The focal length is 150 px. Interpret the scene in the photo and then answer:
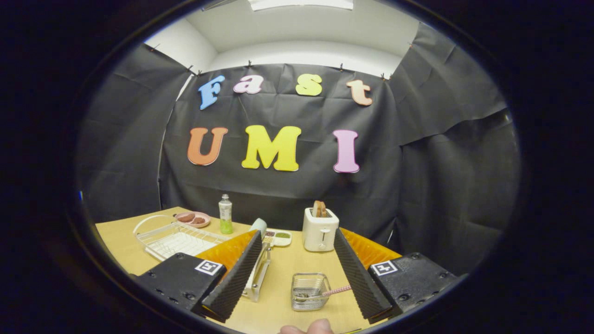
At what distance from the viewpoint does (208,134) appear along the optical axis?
89.1 cm

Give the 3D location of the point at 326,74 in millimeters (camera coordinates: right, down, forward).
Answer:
(195, -849, 921)

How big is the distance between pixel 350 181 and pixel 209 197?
3.027 feet

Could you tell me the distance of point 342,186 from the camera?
0.855 metres

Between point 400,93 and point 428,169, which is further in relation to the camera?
point 400,93

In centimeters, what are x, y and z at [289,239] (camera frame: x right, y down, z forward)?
(-5.2, 34.4, 57.9)

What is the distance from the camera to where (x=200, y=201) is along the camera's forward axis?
0.844 meters

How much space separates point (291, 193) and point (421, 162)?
789 millimetres

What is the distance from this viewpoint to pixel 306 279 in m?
0.304

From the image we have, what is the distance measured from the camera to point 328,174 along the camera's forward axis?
2.812 ft

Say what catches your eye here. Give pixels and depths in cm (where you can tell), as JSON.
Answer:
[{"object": "white toaster", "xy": [319, 229], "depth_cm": 48.8}, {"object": "pink dish", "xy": [192, 218], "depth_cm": 63.9}, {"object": "pale green cup", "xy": [258, 227]}, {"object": "bottle", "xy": [225, 214], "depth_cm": 57.0}, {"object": "light-coloured dish rack", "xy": [258, 274]}, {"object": "small clear basket", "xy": [310, 291]}]

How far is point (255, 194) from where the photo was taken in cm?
85.1

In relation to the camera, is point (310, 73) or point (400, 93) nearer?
point (400, 93)

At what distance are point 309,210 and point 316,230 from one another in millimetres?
146

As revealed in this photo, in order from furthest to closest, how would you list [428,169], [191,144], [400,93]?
1. [191,144]
2. [400,93]
3. [428,169]

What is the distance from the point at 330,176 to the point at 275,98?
0.699 meters

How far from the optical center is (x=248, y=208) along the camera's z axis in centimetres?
84.2

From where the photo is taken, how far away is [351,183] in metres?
0.855
